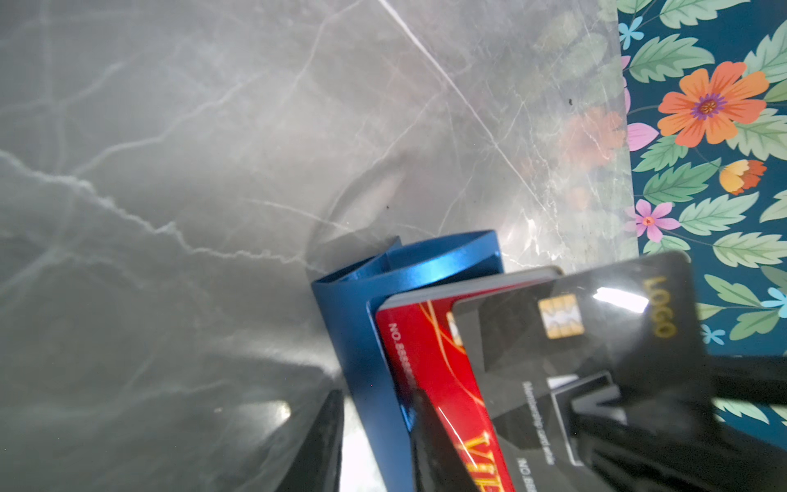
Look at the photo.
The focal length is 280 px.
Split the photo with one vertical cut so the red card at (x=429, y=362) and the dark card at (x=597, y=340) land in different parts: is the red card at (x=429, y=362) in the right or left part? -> left
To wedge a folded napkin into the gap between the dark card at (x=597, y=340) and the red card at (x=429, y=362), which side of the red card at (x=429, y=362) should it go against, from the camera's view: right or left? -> right
